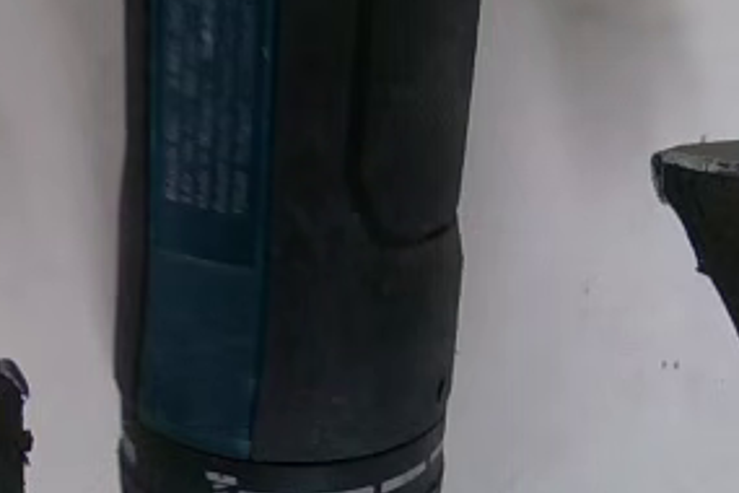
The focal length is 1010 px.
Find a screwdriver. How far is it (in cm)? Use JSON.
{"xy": [291, 99], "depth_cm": 9.6}
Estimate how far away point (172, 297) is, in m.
0.105
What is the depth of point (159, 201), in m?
0.103
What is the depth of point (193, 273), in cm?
10.3
